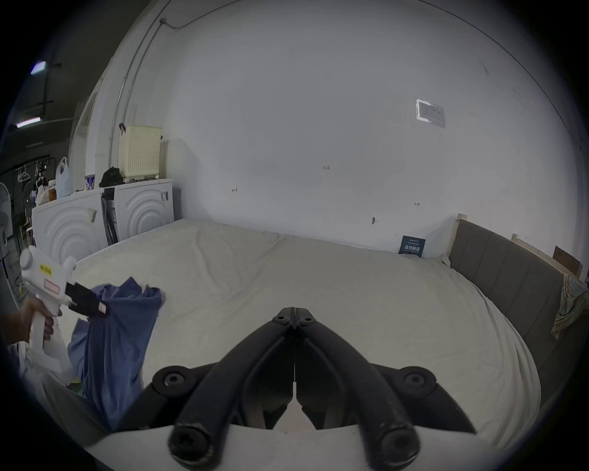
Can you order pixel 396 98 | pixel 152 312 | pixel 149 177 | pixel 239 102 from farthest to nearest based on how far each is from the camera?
1. pixel 149 177
2. pixel 239 102
3. pixel 396 98
4. pixel 152 312

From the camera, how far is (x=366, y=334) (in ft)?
1.289

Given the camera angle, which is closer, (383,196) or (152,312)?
(152,312)

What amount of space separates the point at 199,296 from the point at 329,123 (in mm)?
1120

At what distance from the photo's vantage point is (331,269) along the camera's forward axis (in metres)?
0.733

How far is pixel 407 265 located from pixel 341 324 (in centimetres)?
62.6

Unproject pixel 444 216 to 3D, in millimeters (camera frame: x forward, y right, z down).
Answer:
(875, 996, -126)

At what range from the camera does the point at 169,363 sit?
0.243 metres

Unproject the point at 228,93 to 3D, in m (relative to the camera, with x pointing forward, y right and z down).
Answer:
(1.004, -0.515, -1.111)

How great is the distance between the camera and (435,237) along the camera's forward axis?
3.042ft

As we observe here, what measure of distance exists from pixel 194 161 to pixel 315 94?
3.590 ft

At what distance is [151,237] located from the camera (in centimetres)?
82.6

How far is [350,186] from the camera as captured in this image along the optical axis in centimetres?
100.5

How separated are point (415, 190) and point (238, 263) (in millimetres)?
1086

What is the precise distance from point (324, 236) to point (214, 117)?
1.271 m

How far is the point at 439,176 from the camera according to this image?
820mm

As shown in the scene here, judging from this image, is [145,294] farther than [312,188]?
No

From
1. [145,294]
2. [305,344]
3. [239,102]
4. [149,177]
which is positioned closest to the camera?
[305,344]

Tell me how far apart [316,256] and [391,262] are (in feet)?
1.376

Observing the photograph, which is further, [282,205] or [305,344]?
[282,205]

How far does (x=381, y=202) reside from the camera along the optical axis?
3.214 ft

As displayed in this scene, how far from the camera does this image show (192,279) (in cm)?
54.1

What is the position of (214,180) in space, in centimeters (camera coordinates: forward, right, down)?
(124.0, -62.7, -43.4)
